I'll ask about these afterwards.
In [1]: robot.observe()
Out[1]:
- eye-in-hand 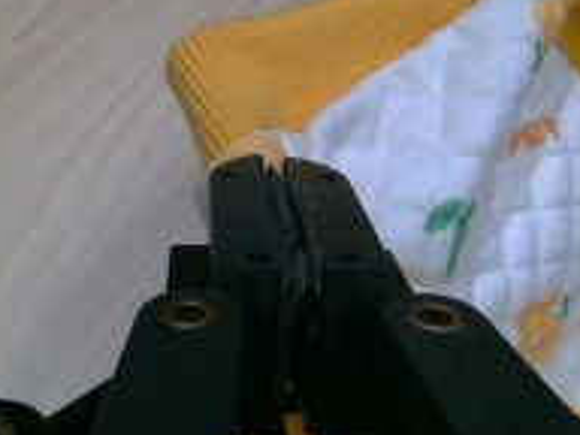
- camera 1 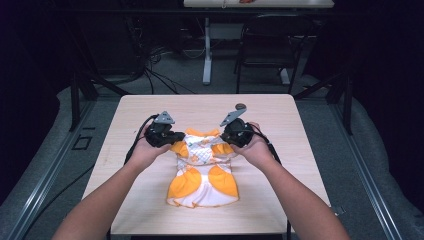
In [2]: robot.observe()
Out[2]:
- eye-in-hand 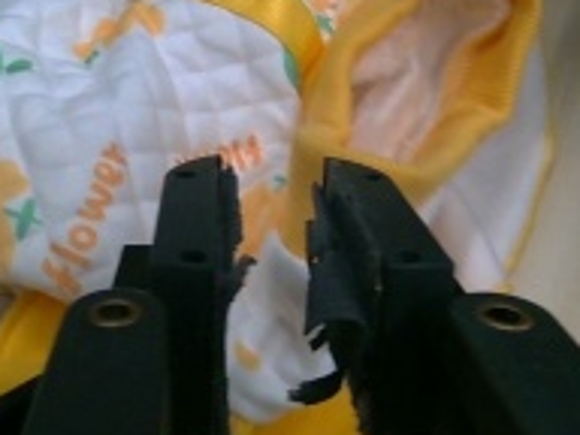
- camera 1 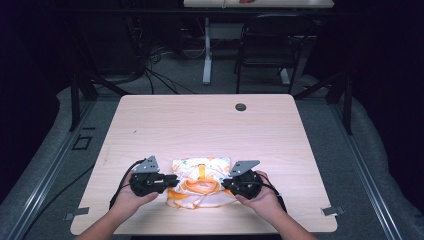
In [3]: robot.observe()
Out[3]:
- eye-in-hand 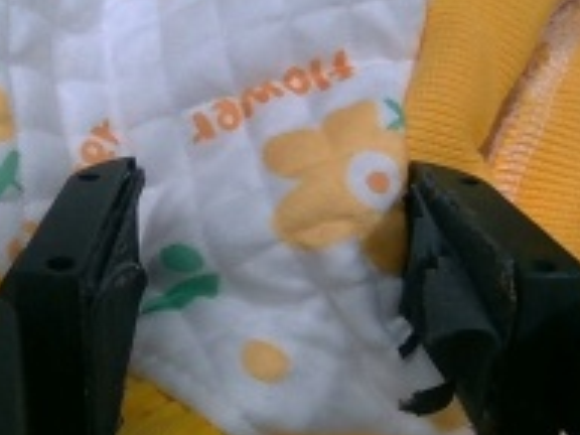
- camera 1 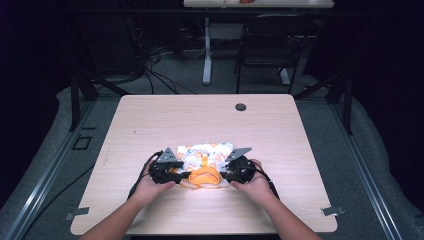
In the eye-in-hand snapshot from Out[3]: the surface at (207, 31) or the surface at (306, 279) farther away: The surface at (207, 31)
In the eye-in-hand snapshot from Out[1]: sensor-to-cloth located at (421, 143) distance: 10.7 centimeters
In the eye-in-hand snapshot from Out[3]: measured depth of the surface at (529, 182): 11.1 centimeters
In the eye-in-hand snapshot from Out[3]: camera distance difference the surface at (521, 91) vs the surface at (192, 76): 2.4 centimeters
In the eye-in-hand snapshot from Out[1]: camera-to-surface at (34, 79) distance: 25.3 centimeters
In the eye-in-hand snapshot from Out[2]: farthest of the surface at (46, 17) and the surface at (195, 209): The surface at (46, 17)
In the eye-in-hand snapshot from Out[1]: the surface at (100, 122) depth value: 24.7 centimeters
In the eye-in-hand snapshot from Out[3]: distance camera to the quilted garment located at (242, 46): 11.5 centimeters
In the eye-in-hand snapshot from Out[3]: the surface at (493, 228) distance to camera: 8.0 centimeters
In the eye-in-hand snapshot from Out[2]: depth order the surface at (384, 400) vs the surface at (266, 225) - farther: The surface at (266, 225)
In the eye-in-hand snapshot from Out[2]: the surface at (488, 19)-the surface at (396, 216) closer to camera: The surface at (396, 216)
